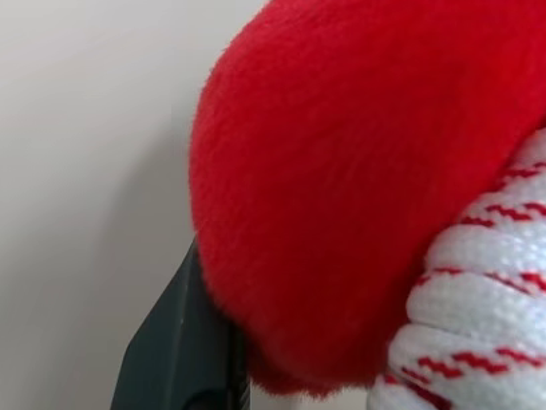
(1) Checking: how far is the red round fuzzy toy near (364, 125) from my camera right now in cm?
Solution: 5.7 cm
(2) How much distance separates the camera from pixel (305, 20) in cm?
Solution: 6.4 cm
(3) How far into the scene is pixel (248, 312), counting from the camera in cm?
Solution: 6.5 cm
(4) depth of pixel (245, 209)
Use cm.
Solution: 6.3 cm
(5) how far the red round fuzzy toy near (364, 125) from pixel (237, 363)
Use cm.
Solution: 3.2 cm
